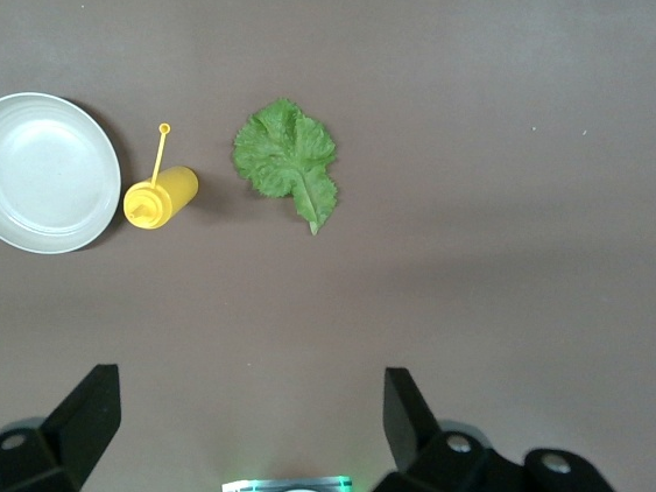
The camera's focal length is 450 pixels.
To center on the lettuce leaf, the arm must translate right.
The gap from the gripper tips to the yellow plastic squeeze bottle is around 0.296 meters.
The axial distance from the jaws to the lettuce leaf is 0.404 meters.
